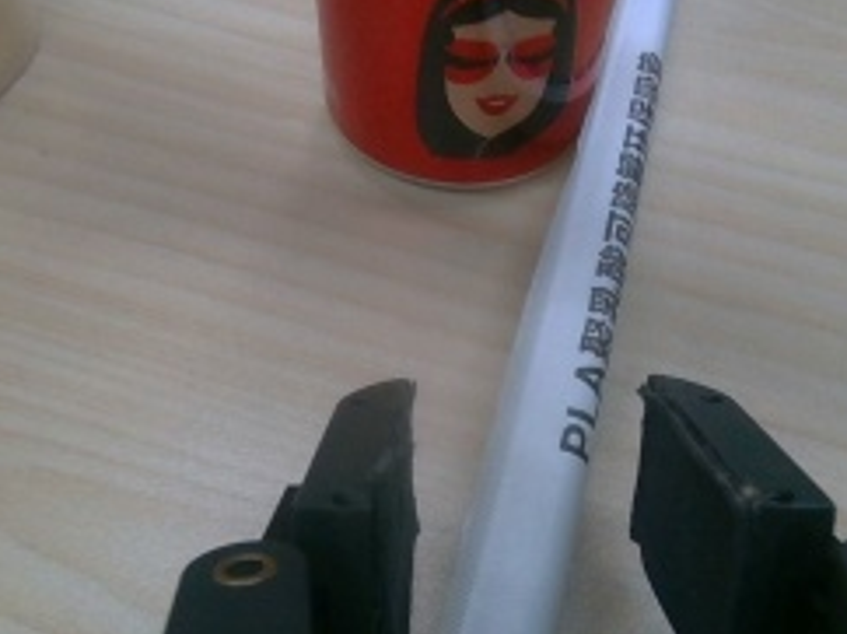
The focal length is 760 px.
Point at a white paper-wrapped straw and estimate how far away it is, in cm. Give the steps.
Location: (547, 439)
Edge pixels: (509, 378), (601, 400)
Size in the image = sqrt((601 - 509)^2 + (400 - 378)^2) = 95 px
Actual size ≈ 1.5 cm
Distance from the camera = focal length * actual size / size in the image = 760 * 1.5 / 95 = 12.0 cm
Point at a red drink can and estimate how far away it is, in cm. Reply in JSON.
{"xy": [470, 71], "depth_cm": 13.4}
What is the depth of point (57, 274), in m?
0.141
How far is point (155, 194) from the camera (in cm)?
15.2
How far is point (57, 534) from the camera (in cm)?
11.8
